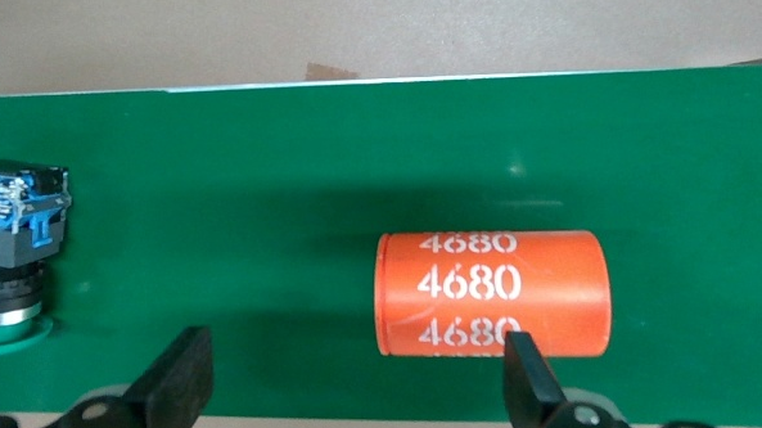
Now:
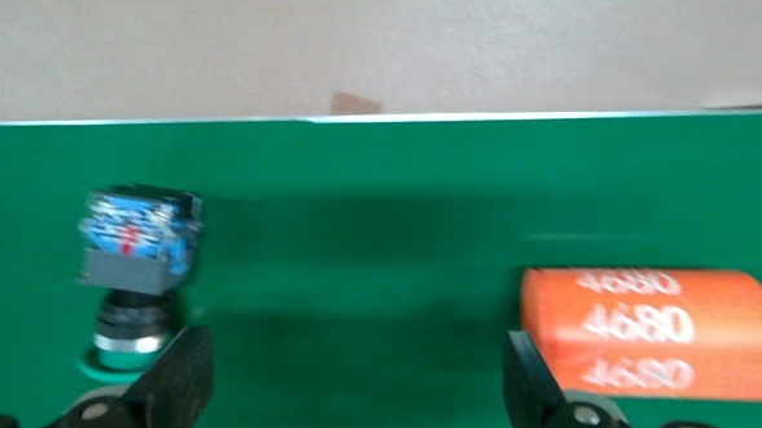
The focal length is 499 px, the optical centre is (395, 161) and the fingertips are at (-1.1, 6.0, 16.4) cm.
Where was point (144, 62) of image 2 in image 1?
[112, 37]
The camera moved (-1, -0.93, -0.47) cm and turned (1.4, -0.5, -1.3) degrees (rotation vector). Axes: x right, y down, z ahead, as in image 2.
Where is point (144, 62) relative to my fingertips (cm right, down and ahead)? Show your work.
Match in image 1: (112, 37)
Lens distortion: small
With the camera's turn undone = (112, 37) rotated by (-1.4, 0.5, 1.3) degrees = (122, 44)
Disparity in x = 122 - 144 = -22 px
Pixels from centre = 122 - 395 = -273 px
Depth = (focal length * move right - pixels from centre * move ahead) / disparity = (499 * (-1) - (-273) * (-0.47)) / (-22) = (-499 - 128.31) / (-22) = -627.31 / (-22) = 28.5 cm
Right of the camera: about -14.5 cm
Down from the camera: about -5.7 cm
Offset = (right, down, depth) - fingertips = (-14.5, -5.7, 28.5) - (-1.1, 6.0, 16.4) = (-13.4, -11.7, 12.1) cm
Between the fingers? no
